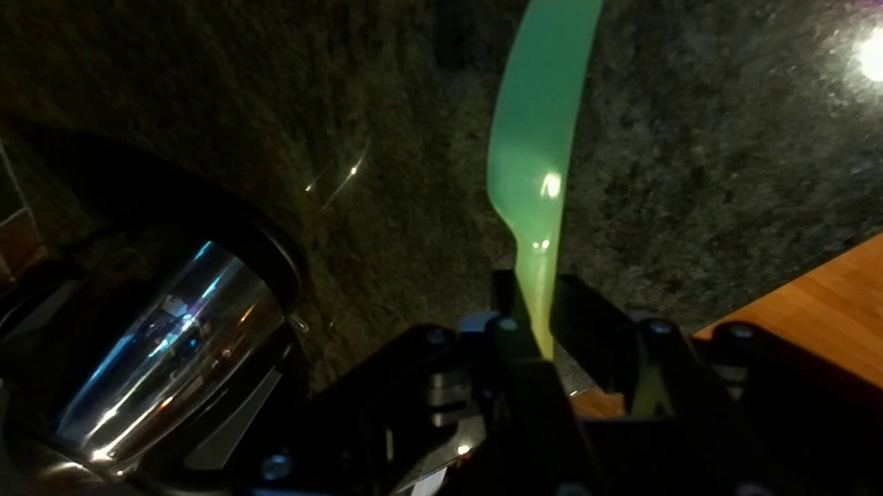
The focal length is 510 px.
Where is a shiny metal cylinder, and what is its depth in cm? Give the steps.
Location: (210, 317)
Opposite edges: (126, 328), (203, 403)
Size in the image = sqrt((203 - 126)^2 + (403 - 328)^2) = 107 px
True size: about 8.5 cm
Depth = focal length * true size / size in the image = 510 * 8.5 / 107 = 40.5 cm
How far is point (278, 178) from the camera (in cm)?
41.7
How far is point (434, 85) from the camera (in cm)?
30.5
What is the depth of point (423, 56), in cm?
29.3
